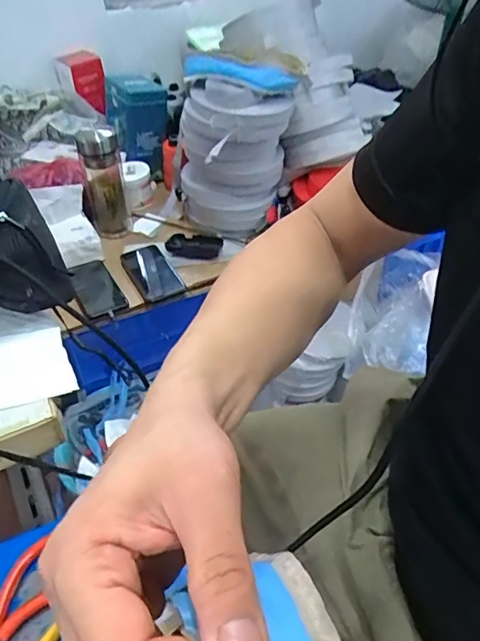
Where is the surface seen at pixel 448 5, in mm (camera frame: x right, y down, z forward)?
(510, -769, 1229)

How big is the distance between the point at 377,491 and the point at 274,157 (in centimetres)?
73.5

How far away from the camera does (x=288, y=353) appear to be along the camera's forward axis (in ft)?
1.16

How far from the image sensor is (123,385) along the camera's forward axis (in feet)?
3.39

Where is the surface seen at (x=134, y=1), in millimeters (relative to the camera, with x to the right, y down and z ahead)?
(-343, -1037, 1635)

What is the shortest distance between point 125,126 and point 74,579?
114.4 centimetres

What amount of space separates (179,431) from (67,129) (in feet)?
4.06

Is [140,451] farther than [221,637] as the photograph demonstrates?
Yes

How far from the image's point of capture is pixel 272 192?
105.2 centimetres

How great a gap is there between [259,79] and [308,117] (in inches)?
6.17

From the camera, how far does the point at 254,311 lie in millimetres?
321

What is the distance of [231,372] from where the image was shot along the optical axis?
0.944 feet

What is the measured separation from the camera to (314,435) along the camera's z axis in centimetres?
54.2

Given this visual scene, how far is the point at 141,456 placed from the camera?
0.21m

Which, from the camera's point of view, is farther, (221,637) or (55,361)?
(55,361)

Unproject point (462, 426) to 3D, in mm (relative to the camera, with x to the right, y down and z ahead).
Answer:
(135, 64, 305)

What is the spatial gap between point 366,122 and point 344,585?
1017mm

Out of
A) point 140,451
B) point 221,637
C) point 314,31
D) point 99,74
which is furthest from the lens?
point 99,74

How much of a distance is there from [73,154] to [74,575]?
117.0 cm

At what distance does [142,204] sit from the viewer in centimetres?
115.2

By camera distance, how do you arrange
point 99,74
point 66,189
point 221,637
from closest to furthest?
point 221,637 → point 66,189 → point 99,74

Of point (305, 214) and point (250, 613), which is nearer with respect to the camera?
point (250, 613)

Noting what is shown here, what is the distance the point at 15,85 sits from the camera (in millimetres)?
1175
